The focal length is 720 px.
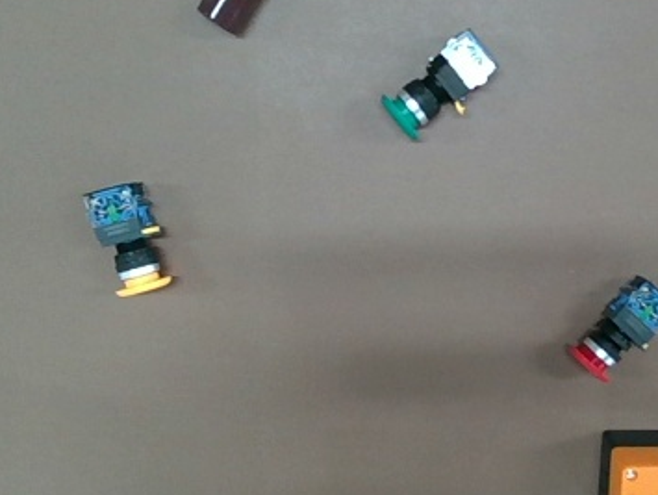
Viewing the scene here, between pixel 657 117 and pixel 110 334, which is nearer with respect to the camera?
pixel 657 117

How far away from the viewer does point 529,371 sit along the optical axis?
0.537 m

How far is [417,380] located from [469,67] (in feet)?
0.777

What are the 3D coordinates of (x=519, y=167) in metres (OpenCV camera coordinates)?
(0.139, -0.058, 0.512)

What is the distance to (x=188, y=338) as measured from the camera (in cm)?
56.9

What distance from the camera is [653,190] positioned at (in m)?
0.501

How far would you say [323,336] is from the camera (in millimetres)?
554

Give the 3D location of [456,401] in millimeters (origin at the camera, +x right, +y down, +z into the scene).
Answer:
(100, 120, 549)

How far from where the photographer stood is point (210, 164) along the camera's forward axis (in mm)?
543

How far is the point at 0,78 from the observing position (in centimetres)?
55.3

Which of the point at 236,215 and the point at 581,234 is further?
the point at 236,215

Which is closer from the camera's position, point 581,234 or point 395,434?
point 581,234

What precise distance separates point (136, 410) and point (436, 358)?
0.786 feet

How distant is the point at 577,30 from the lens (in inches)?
19.32

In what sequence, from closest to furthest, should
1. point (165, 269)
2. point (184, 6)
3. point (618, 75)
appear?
point (618, 75)
point (184, 6)
point (165, 269)

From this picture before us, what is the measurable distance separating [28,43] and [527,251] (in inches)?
15.27

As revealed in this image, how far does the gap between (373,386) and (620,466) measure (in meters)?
0.193

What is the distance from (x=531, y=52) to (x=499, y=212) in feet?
0.379

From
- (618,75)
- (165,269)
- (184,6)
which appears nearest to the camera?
(618,75)

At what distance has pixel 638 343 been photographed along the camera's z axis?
1.624 feet

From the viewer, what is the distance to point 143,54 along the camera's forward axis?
536 mm

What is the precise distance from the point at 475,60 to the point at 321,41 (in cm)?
11.1

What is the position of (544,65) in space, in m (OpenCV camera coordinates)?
(0.153, -0.129, 0.498)
